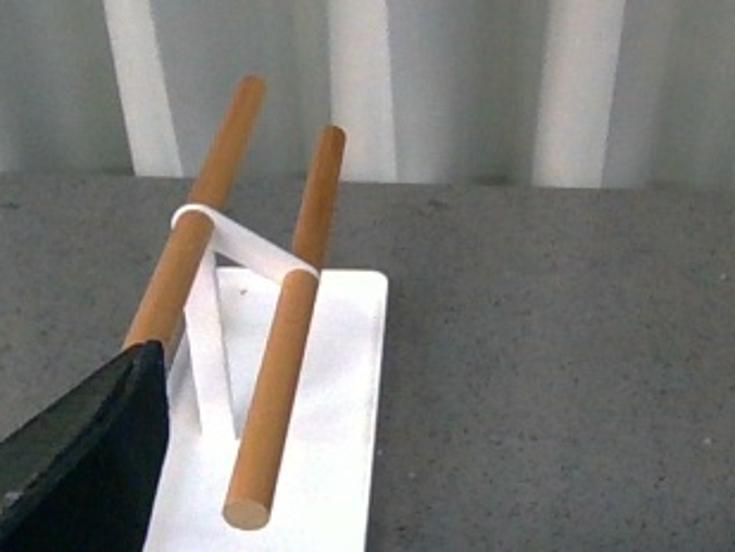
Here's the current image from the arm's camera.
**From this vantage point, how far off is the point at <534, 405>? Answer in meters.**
0.493m

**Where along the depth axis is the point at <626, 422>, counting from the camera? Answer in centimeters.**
48.1cm

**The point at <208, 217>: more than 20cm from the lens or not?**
yes

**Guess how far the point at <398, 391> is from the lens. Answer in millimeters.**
504mm

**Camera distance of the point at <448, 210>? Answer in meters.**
0.643m

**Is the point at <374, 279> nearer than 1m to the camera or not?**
yes

